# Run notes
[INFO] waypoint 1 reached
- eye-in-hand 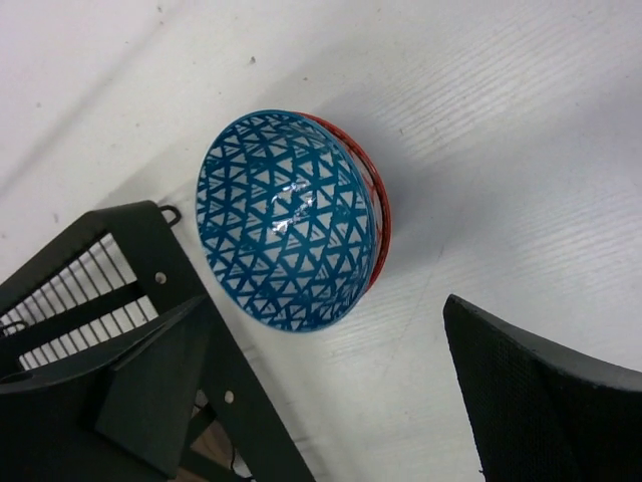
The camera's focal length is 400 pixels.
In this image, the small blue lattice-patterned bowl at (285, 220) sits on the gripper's left.
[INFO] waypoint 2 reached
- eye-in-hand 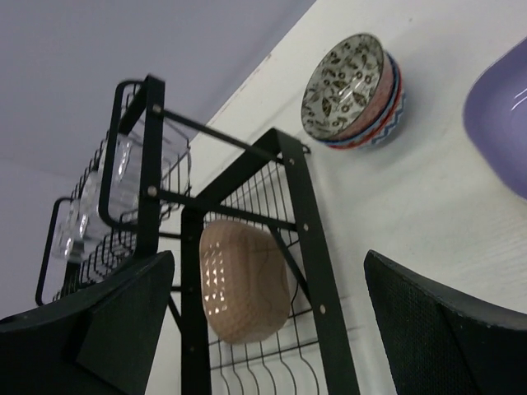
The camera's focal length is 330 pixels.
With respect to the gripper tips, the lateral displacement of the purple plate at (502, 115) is 20.2 centimetres right.
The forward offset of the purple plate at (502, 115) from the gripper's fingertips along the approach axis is 15.3 centimetres.
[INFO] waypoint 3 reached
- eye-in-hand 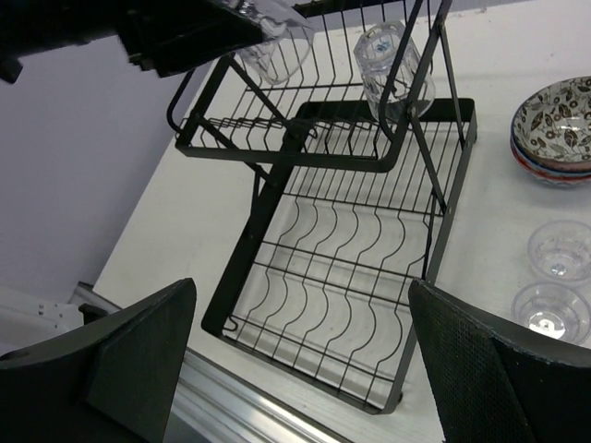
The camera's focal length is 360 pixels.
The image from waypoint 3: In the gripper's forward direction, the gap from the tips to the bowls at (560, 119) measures 28.1 centimetres.
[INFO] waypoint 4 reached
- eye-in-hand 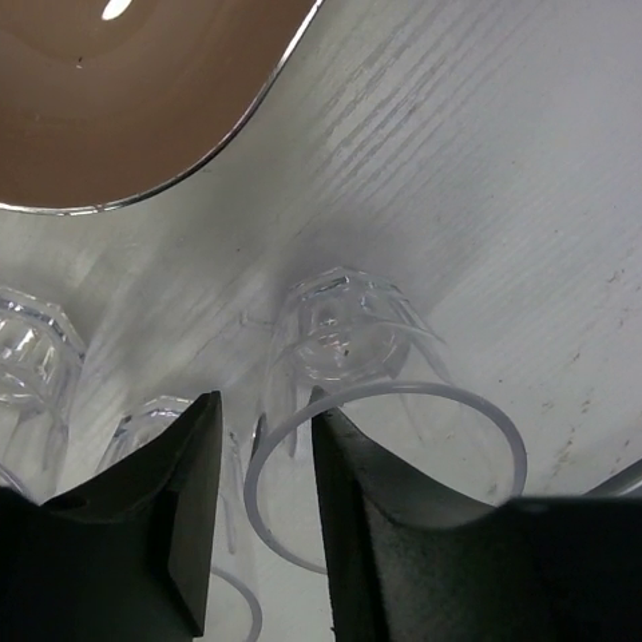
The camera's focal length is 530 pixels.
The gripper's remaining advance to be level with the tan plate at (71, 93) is 5.0 centimetres.
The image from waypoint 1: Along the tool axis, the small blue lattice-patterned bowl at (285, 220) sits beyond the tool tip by 8.7 centimetres.
